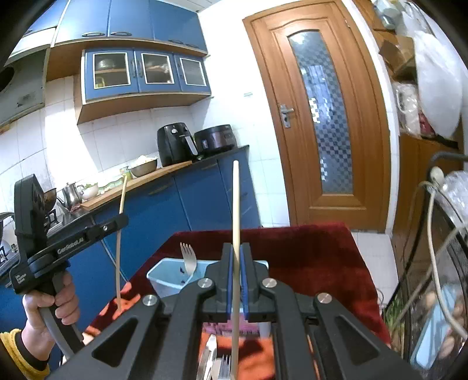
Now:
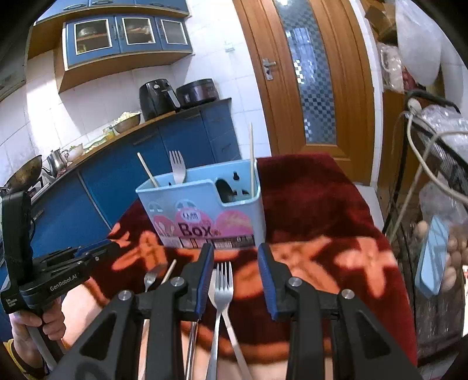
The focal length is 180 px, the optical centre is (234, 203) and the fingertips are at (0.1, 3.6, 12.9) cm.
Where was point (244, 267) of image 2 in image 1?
[247, 357]
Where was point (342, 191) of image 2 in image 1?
[354, 280]
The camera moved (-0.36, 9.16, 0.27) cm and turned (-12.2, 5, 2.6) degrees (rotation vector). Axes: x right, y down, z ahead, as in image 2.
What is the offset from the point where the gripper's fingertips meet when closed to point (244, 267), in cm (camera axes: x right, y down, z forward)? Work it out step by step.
Match in image 1: (247, 357)
Lens distortion: too large to triangulate
Depth: about 22.5 cm
Right of the camera: about 1.3 cm
Down from the camera: about 8.4 cm
Offset = (right, down, depth) - fingertips = (1.3, 8.4, 22.5) - (0.1, 3.6, 12.9) = (1.2, 4.8, 9.6) cm
Between the fingers? no
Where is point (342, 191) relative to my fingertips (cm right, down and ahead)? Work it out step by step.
Match in image 1: (354, 280)
Lens distortion: too large to triangulate
Depth: about 28.4 cm
Right of the camera: about 19.6 cm
Down from the camera: about -2.0 cm
Offset = (right, down, depth) - fingertips = (19.6, -2.0, 28.4) - (0.1, 3.6, 12.9) = (19.5, -5.6, 15.5) cm
Between the fingers? no
